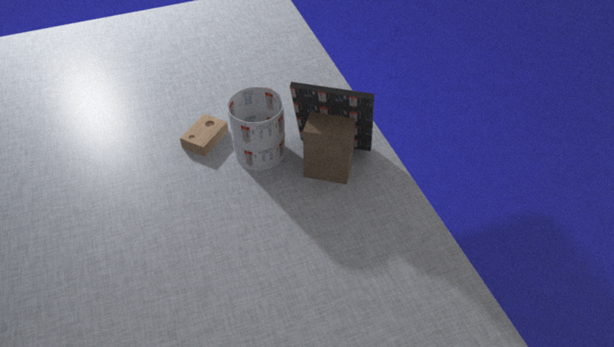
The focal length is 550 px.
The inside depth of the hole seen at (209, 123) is 6 mm.
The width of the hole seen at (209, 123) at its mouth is 21 mm.
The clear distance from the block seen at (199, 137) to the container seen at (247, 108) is 43 mm.
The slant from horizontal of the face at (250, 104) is 90°.
